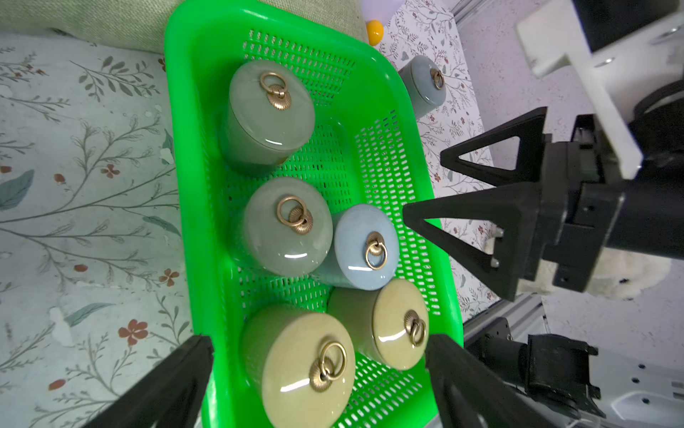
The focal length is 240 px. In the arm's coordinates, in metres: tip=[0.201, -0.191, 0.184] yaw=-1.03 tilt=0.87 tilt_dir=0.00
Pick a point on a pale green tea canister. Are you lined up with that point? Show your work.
Pale green tea canister: pixel (269, 121)
Spot straight below the gripper: (236, 304)
Gap right in the picture: about -0.004 m
Gap up in the picture: about 0.139 m
Picture right, in the arm's axes = (cos(yaw), sin(yaw)) = (cos(-1.03), sin(-1.03)) = (0.515, -0.857)
Picture up, in the arm's axes = (-sin(yaw), cos(yaw)) = (0.857, 0.515)
Move = gap right * picture right + gap up * picture up = -0.004 * (0.515, -0.857) + 0.139 * (0.857, 0.515) = (0.117, 0.075) m
Goal = tip + move = (0.201, -0.191) + (0.117, 0.075) = (0.318, -0.116) m
Length of the move = sqrt(0.117^2 + 0.075^2) = 0.139 m
Lined up (within 0.02 m)? 0.139 >= 0.02, so no
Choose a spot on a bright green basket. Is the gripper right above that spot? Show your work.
Bright green basket: pixel (362, 158)
Spot straight below the gripper: (236, 304)
Gap right in the picture: about 0.158 m
Gap up in the picture: about 0.182 m
Picture right, in the arm's axes = (cos(yaw), sin(yaw)) = (cos(-1.03), sin(-1.03)) = (0.515, -0.857)
Picture up, in the arm's axes = (-sin(yaw), cos(yaw)) = (0.857, 0.515)
Move = gap right * picture right + gap up * picture up = 0.158 * (0.515, -0.857) + 0.182 * (0.857, 0.515) = (0.237, -0.042) m
Goal = tip + move = (0.201, -0.191) + (0.237, -0.042) = (0.438, -0.233) m
Length of the move = sqrt(0.237^2 + (-0.042)^2) = 0.241 m
Lined up (within 0.02 m)? 0.241 >= 0.02, so no
